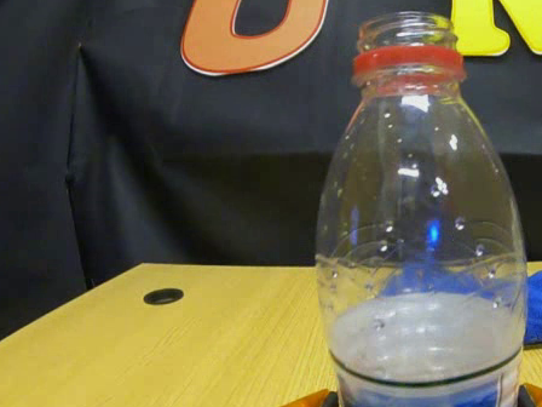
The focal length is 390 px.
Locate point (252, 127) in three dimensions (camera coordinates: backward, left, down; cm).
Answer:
(-54.9, 3.3, -12.1)

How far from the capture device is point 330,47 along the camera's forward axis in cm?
51.0

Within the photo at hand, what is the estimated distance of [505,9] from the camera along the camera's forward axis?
40.9 cm

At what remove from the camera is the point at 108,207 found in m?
0.68

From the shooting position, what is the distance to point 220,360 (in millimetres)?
297

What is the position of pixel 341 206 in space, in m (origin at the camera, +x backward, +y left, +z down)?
(-0.089, -0.017, 0.001)

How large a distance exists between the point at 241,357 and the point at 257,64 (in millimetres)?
451

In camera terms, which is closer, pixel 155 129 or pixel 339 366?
pixel 339 366

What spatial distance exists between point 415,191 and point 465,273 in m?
0.02

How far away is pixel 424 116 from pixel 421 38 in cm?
2.3

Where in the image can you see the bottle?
[422, 327]

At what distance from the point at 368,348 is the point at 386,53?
0.263ft

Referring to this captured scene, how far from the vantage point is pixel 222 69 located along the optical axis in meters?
0.57

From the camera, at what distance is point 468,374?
0.07 meters

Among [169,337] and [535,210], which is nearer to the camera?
[169,337]

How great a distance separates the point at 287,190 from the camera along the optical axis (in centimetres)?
53.9

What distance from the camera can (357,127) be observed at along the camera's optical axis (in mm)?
91
